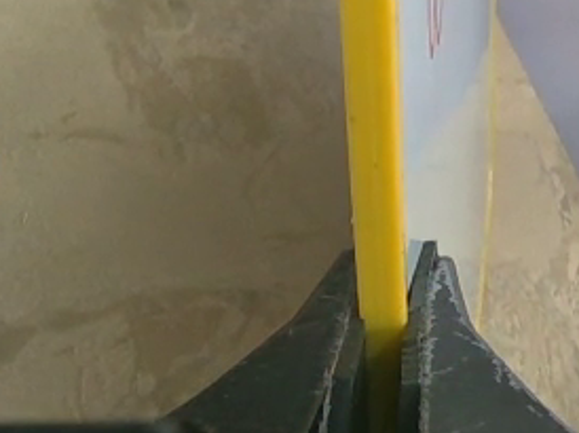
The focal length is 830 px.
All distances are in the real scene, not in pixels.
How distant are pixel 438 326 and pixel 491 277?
35.5 centimetres

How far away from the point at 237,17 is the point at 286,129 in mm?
54

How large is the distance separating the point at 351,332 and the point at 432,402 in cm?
2.1

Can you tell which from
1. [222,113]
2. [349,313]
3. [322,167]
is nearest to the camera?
[349,313]

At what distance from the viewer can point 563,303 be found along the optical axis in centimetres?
49.9

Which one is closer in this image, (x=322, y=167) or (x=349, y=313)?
(x=349, y=313)

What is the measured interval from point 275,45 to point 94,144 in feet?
0.41

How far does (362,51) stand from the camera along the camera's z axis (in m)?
0.10

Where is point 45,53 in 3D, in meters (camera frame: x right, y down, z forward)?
(-0.078, -0.053, 0.281)

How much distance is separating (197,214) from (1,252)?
75 millimetres

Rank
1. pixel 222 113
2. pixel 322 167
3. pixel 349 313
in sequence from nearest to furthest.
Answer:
pixel 349 313 → pixel 222 113 → pixel 322 167

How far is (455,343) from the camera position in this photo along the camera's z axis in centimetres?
9.7

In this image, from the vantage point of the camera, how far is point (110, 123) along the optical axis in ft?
0.95

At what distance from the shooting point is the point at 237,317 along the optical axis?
0.978 ft

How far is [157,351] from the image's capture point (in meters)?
0.27

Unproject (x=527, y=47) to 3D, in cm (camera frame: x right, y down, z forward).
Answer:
(19.2, -13.7, 64.3)

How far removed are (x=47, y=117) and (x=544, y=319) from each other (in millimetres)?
314

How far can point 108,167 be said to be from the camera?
282 mm

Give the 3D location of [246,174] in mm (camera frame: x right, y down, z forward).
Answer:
(-16, -17, 329)

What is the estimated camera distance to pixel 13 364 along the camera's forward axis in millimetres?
235

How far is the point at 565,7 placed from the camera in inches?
24.31

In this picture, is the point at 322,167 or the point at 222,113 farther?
the point at 322,167

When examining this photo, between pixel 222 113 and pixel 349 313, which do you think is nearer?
pixel 349 313
